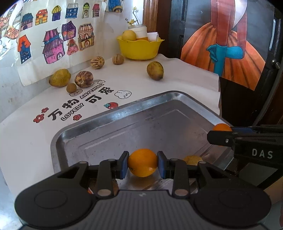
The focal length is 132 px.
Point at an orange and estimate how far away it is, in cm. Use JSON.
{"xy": [142, 164], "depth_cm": 12.9}
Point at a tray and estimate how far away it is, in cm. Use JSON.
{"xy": [109, 117], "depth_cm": 23.7}
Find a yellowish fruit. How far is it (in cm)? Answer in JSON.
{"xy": [193, 160], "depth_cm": 15.9}
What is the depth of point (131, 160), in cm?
13.4
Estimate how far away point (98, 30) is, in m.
0.409
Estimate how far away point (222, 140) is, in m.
0.138
